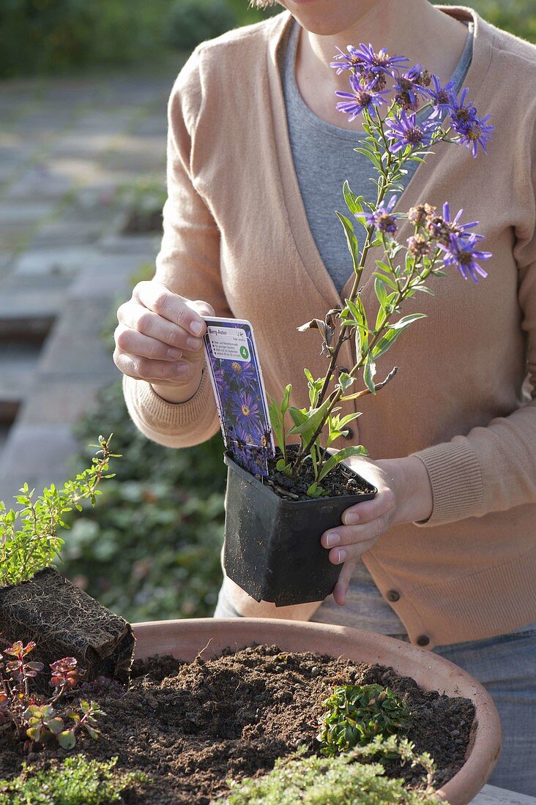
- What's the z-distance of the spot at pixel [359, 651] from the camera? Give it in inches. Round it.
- Roughly 43 inches.
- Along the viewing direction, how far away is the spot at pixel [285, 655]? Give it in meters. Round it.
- Roughly 1.09 meters.
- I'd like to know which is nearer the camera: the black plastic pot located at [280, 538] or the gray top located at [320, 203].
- The black plastic pot.
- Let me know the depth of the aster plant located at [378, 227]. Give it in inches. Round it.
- Roughly 37 inches.
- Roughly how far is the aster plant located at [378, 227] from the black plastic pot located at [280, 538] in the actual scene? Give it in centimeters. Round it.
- Roughly 23 centimeters.
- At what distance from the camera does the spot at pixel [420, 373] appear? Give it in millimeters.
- Roughly 1238 millimeters.
